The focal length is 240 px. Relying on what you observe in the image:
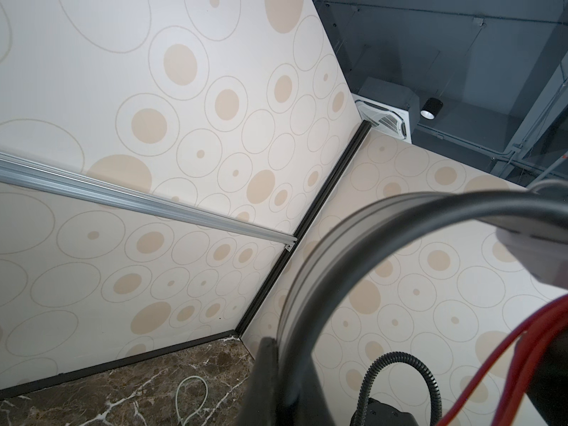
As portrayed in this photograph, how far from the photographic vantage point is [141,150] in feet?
1.421

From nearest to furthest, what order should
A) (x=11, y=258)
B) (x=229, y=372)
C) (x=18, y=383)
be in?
(x=11, y=258) → (x=18, y=383) → (x=229, y=372)

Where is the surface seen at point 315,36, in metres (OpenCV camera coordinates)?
(0.075, -0.397, 0.574)

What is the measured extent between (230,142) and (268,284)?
24.02 inches

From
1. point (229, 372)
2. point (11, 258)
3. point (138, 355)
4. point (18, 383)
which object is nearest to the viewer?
point (11, 258)

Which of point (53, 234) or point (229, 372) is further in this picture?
point (229, 372)

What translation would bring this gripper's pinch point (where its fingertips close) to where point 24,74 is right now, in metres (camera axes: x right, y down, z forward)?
(-0.325, -0.214, 0.201)

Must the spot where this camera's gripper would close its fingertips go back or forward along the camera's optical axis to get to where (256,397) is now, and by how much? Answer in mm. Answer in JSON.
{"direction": "back", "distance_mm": 29}

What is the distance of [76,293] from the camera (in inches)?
18.98

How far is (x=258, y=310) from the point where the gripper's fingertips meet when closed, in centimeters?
97.7

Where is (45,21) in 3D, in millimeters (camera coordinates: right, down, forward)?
(-291, -219, 287)

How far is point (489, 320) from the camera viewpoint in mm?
649

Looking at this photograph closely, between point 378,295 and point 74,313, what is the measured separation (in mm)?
816

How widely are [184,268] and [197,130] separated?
359 mm

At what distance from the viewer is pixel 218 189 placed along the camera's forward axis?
598 millimetres

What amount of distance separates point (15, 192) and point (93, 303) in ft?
0.912

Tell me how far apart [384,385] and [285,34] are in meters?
0.940

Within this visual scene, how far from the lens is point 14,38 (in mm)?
277

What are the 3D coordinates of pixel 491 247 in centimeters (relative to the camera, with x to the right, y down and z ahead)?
(58.3, 9.2, 67.7)

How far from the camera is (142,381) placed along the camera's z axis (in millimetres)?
600

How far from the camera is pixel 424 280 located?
74.1 centimetres

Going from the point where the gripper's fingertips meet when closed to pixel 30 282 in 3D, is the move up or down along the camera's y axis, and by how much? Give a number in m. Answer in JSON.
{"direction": "down", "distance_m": 0.065}

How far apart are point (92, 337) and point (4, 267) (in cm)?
26.2

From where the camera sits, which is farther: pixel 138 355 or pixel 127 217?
pixel 138 355

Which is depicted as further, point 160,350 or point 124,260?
point 160,350

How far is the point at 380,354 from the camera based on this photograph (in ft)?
2.493

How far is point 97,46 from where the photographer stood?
32.8 centimetres
